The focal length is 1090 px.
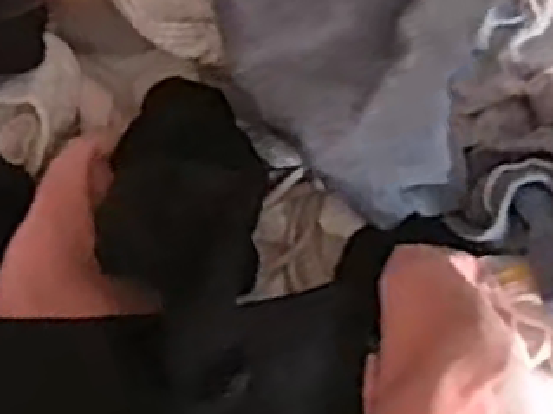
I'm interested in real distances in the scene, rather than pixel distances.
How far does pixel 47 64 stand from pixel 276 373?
17.5 centimetres

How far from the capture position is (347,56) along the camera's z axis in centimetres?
48.3

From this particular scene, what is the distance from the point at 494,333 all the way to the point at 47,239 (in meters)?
0.186

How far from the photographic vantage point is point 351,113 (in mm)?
483

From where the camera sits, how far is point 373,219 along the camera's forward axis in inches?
20.48

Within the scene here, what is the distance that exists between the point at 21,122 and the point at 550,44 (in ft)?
0.986

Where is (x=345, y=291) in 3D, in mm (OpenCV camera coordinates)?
(31, 39, 504)

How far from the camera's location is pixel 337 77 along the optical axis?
0.481 meters

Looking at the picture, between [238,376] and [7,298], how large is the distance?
107 millimetres

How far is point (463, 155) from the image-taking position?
520mm

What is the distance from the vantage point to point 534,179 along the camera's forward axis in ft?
1.600

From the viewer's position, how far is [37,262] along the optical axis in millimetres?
438

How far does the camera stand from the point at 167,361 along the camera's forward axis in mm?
452

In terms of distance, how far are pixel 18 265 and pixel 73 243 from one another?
2.8cm

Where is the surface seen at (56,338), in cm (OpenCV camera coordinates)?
(-8.7, 5.2, 42.4)

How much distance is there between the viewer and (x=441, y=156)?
0.497m

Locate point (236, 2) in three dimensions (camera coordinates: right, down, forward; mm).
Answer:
(-18, -90, 479)
